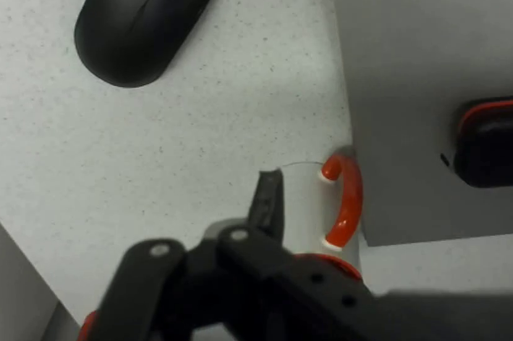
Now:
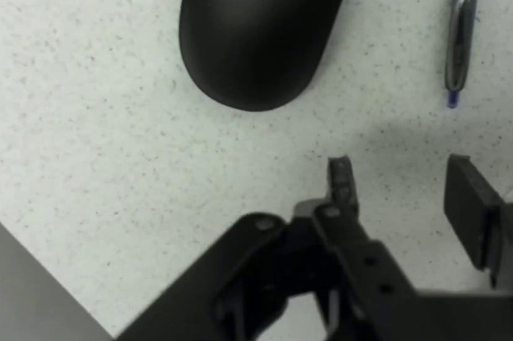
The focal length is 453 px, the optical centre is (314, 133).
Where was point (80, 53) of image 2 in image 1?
[0, 11]
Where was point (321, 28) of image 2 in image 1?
[168, 53]
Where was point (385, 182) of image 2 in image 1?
[201, 146]
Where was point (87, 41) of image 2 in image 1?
[7, 6]
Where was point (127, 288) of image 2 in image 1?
[1, 169]
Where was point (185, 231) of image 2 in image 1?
[55, 142]
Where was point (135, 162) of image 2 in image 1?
[26, 89]
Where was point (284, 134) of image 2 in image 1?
[138, 100]
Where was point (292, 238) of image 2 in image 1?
on the gripper
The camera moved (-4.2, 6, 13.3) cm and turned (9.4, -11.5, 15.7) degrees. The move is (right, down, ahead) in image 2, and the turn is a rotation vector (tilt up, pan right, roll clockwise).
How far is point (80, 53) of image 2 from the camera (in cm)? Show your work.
Match in image 1: (0, 11)
Lens distortion: small
Corrected for the turn = (0, 11) rotated by (-9.4, 11.5, -15.7) degrees = (114, 162)
Shift in y = 162 - 53 = 109 px
Pixels from centre = 162 - 133 = 29 px
Depth = (focal length · move down - pixels from centre · move ahead) / shift = (453 · 6 - 29 · 13.3) / 109 = (2718 - 385.7) / 109 = 2332.3 / 109 = 21.4 cm
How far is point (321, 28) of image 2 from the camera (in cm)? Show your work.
Match in image 1: (168, 53)
Lens distortion: small
Corrected for the turn = (168, 53) rotated by (-9.4, 11.5, -15.7) degrees = (258, 157)
Shift in y = 157 - 28 = 129 px
Pixels from centre = 157 - 133 = 24 px
Depth = (focal length · move down - pixels from centre · move ahead) / shift = (453 · 6 - 24 · 13.3) / 129 = (2718 - 319.2) / 129 = 2398.8 / 129 = 18.6 cm
